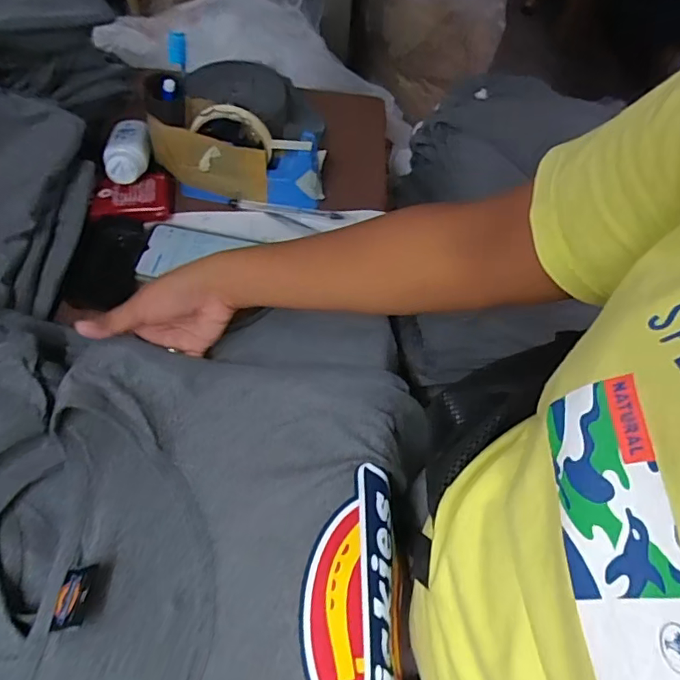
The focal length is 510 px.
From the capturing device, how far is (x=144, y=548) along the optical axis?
1.285ft

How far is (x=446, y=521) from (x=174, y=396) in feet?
0.857

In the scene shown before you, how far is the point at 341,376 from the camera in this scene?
0.477 m

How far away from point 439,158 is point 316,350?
0.385 m

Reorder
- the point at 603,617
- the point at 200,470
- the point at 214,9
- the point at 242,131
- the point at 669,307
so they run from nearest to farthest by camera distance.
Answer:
the point at 603,617
the point at 669,307
the point at 200,470
the point at 242,131
the point at 214,9

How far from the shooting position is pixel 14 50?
53.6 cm

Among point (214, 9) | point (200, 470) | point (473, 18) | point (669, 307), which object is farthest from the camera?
point (473, 18)

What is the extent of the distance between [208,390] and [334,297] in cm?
15.3

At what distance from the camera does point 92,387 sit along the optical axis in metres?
0.424

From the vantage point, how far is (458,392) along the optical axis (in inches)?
16.17

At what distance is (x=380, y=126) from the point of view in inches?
27.67

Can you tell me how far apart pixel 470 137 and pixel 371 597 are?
60.8cm

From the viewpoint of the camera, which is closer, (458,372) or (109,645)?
(109,645)

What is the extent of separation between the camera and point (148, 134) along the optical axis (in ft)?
1.875

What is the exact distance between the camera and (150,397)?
1.451 ft

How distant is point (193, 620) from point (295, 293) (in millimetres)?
256

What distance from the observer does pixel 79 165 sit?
0.532 meters

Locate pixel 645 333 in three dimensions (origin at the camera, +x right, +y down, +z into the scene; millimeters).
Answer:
(120, -3, 199)

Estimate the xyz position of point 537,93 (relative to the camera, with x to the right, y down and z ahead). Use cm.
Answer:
(28.4, -35.5, 72.6)

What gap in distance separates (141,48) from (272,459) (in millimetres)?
682

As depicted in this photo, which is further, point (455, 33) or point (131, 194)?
point (455, 33)

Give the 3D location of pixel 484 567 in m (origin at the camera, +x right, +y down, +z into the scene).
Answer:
(0.078, 0.122, 0.271)

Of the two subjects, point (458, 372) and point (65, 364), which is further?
point (458, 372)
